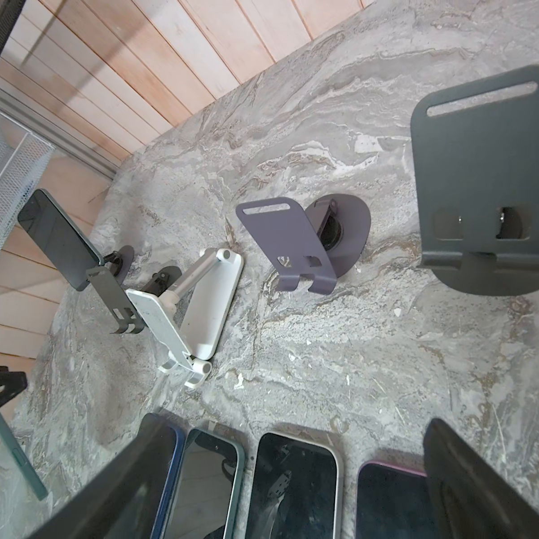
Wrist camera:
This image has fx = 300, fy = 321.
remaining stroke from the fingertips to the purple stand at (285, 242): 152 mm
the purple stand at (285, 242) lateral position vs fingertips: left by 5 mm
